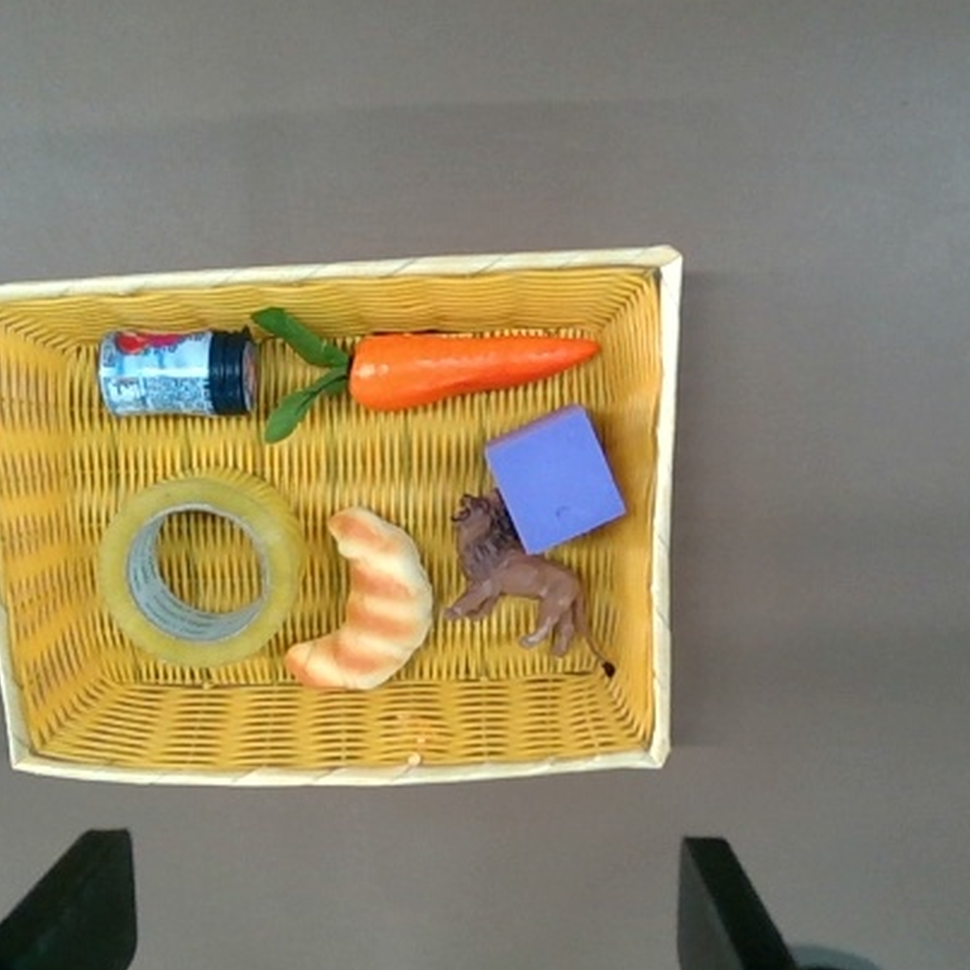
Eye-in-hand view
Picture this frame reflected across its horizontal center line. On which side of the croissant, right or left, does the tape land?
left
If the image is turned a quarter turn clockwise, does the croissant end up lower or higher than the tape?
lower
